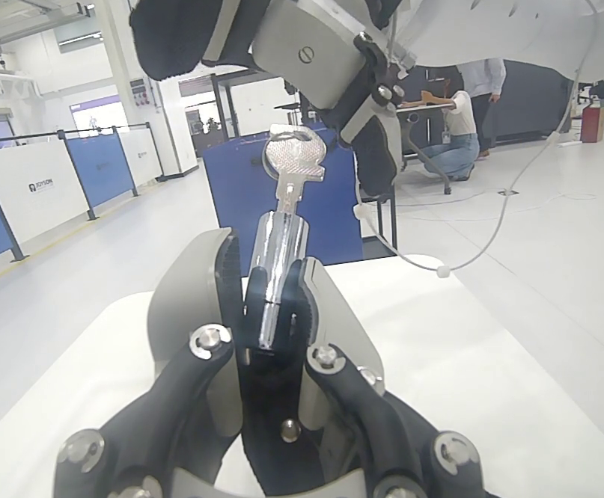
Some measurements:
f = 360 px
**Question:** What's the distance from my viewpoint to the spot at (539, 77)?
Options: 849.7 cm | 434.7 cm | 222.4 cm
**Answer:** 434.7 cm

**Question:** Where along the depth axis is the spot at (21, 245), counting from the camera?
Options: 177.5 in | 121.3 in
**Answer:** 121.3 in

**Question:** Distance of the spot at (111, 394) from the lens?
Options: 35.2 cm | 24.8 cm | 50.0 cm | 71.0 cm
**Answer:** 35.2 cm

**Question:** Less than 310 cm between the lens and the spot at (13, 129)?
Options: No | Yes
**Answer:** No

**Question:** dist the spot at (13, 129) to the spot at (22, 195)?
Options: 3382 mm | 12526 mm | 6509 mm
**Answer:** 3382 mm

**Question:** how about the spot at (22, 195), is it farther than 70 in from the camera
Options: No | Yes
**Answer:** Yes

